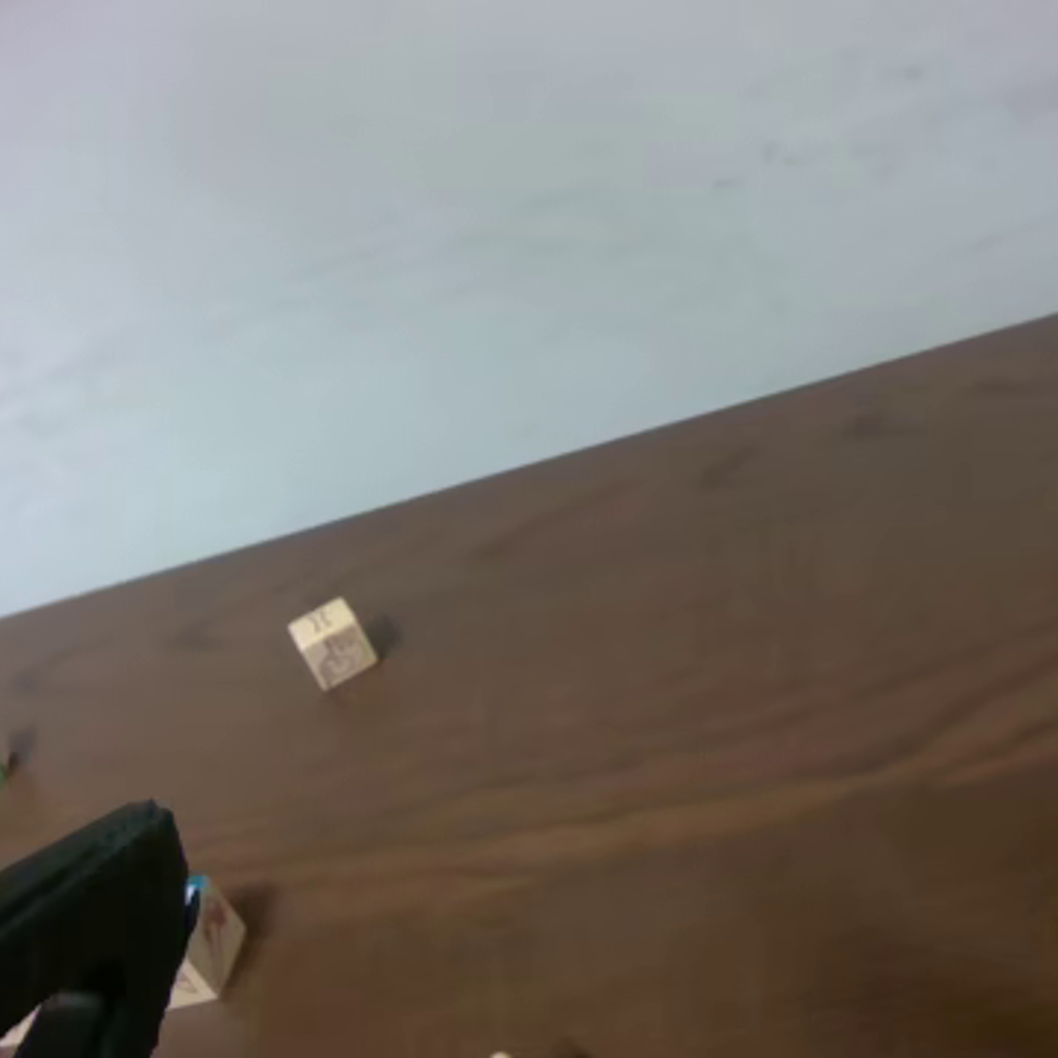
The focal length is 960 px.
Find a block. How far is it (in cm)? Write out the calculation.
Pixel: (327, 633)
Edges: (316, 613), (351, 677)
Size in pixels = √((351 − 316)² + (677 − 613)²) = 73 px
True size ≈ 3.6 cm
Distance = focal length × true size ÷ size in pixels = 960 × 3.6 ÷ 73 = 47.3 cm
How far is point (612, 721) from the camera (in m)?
0.39
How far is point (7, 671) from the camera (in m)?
0.60
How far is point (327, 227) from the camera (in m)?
0.59
